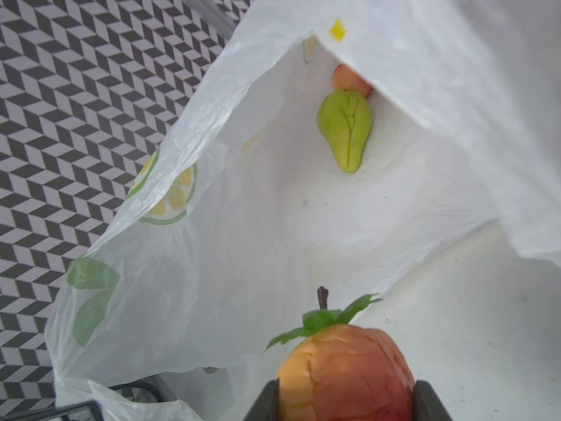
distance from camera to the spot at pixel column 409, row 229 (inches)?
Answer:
The z-distance from the camera to the spot at pixel column 409, row 229 is 9.9 inches.
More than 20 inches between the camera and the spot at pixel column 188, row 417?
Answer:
Nope.
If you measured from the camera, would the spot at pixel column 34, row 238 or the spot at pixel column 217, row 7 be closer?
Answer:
Between the spot at pixel column 34, row 238 and the spot at pixel column 217, row 7, the one closer to the camera is the spot at pixel column 34, row 238.
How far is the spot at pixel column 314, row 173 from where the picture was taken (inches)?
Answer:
The distance from the camera to the spot at pixel column 314, row 173 is 15.6 inches.
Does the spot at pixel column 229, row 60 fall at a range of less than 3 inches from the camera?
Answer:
Nope.
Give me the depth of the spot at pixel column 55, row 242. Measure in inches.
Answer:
The distance between the camera and the spot at pixel column 55, row 242 comes out to 21.8 inches.
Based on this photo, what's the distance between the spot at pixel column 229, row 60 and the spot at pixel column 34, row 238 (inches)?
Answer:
The distance from the spot at pixel column 229, row 60 to the spot at pixel column 34, row 238 is 21.4 inches.
